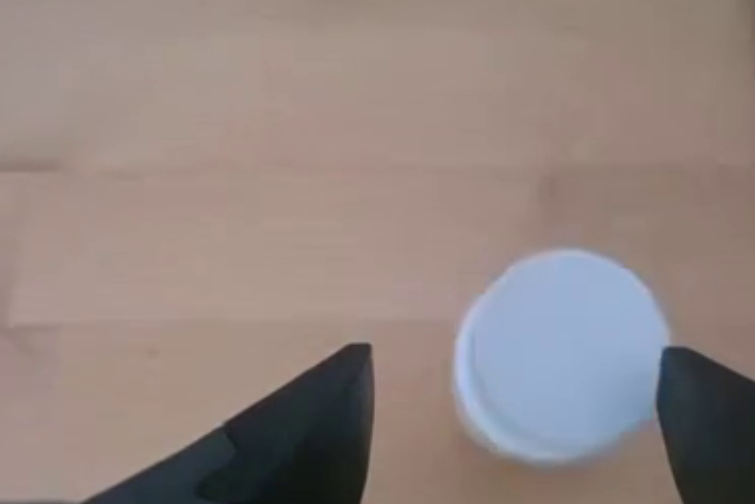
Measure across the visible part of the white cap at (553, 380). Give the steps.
Actual size ≈ 4.0 cm
Edges: (537, 462), (580, 253)
Size in the image = √((580 − 537)² + (462 − 253)²) = 213 px
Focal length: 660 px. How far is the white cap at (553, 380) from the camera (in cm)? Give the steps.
Distance from the camera = focal length × actual size ÷ size in the image = 660 × 4.0 ÷ 213 = 12.4 cm
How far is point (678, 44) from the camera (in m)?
0.21
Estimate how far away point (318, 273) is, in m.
0.19
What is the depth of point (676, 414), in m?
0.10
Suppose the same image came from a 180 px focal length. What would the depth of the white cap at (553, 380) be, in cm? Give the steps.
Distance from the camera = focal length × actual size ÷ size in the image = 180 × 4.0 ÷ 213 = 3.4 cm
